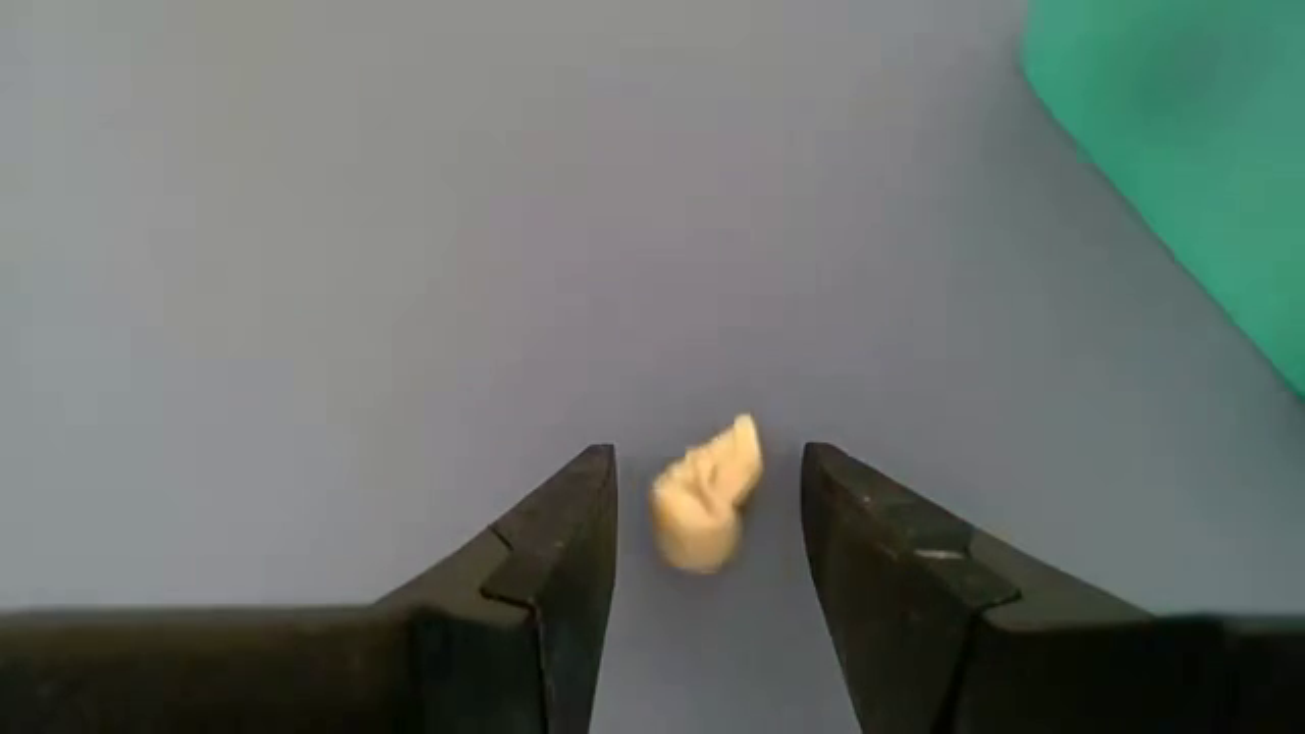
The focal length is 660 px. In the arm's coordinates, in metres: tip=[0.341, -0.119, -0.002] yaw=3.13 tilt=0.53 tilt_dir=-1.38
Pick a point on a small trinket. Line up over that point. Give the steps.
Small trinket: pixel (706, 506)
Going straight down, the gripper lands at: (712, 476)
Gap right in the picture ~ -0.001 m
Gap up in the picture ~ -0.005 m
Picture right, in the arm's axes = (cos(yaw), sin(yaw)) = (cos(3.13), sin(3.13)) = (-1.000, 0.012)
Picture up, in the arm's axes = (-sin(yaw), cos(yaw)) = (-0.012, -1.000)
Move = gap right * picture right + gap up * picture up = -0.001 * (-1.000, 0.012) + (-0.005) * (-0.012, -1.000) = (0.001, 0.005) m
Goal = tip + move = (0.341, -0.119) + (0.001, 0.005) = (0.342, -0.114) m
Distance to move = sqrt(0.001**2 + 0.005**2) = 0.005 m
Lined up already (within 0.02 m)? 0.005 < 0.02, so yes
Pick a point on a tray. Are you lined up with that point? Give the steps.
Tray: pixel (1195, 141)
Going straight down, the gripper lands at: (712, 476)
Gap right in the picture ~ 0.073 m
Gap up in the picture ~ 0.051 m
Picture right, in the arm's axes = (cos(yaw), sin(yaw)) = (cos(3.13), sin(3.13)) = (-1.000, 0.012)
Picture up, in the arm's axes = (-sin(yaw), cos(yaw)) = (-0.012, -1.000)
Move = gap right * picture right + gap up * picture up = 0.073 * (-1.000, 0.012) + 0.051 * (-0.012, -1.000) = (-0.074, -0.050) m
Goal = tip + move = (0.341, -0.119) + (-0.074, -0.050) = (0.267, -0.169) m
Distance to move = sqrt((-0.074)**2 + (-0.050)**2) = 0.089 m
Lined up (within 0.02 m)? 0.089 >= 0.02, so no
